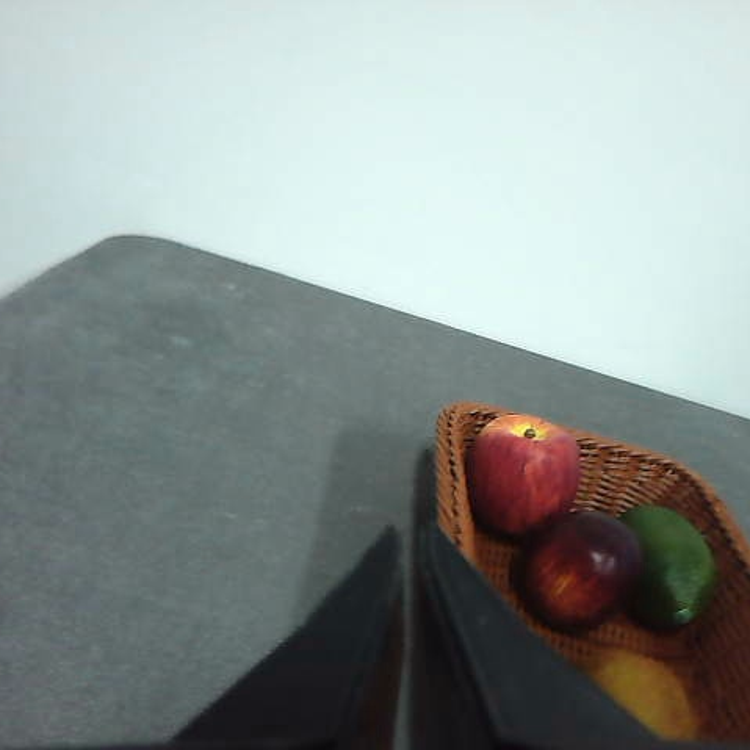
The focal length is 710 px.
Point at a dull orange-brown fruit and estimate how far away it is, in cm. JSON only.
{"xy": [644, 691], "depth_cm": 30.7}
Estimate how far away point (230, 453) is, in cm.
45.4
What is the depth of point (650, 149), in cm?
68.7
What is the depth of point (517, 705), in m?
0.072
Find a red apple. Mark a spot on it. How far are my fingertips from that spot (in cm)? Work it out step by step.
Where the fingertips would meet: pixel (418, 545), depth ≈ 12.3 cm
Red apple: pixel (525, 473), depth ≈ 41.3 cm
Forward = object depth − fingertip depth = 41.3 − 12.3 = 29.0 cm
Right of the fingertips ≈ 6.4 cm
Down from the fingertips ≈ 2.8 cm
Total distance = √(forward² + right² + down²) = √(29.0² + 6.4² + 2.8²) = 29.8 cm
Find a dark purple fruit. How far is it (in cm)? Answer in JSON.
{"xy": [581, 570], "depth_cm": 36.7}
